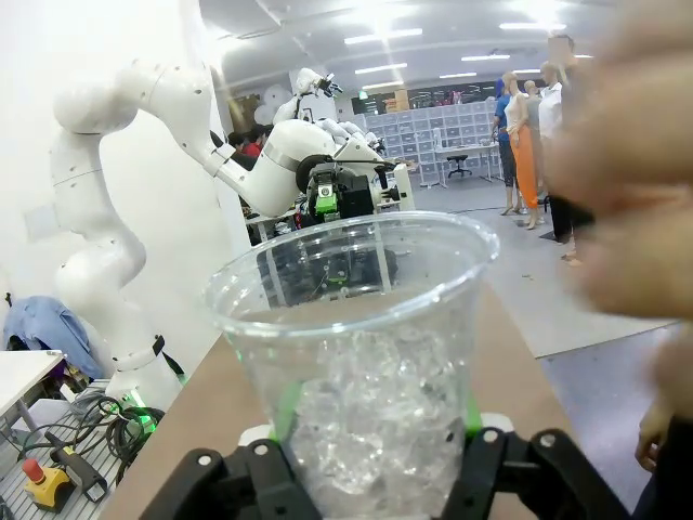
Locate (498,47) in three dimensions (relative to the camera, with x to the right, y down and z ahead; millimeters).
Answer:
(2283, -3234, 4719)

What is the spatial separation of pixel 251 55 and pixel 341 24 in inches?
48.80

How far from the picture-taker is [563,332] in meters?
2.04

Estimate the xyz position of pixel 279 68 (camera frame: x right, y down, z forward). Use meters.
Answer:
(-0.855, -2.915, 5.110)

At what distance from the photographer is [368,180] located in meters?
0.55

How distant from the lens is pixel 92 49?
1.48 m

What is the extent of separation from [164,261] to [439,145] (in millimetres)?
4529

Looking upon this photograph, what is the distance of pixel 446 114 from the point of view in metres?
5.13

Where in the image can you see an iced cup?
(368, 347)

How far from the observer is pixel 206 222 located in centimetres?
173.3

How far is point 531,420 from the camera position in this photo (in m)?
0.40

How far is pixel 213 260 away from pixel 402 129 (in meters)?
4.22

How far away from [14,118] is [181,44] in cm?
119.3

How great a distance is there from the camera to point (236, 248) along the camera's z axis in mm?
1824

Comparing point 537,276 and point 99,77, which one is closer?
point 99,77

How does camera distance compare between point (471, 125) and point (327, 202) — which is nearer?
point (327, 202)

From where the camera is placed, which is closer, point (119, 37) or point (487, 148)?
point (119, 37)

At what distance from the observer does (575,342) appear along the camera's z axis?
75.22 inches
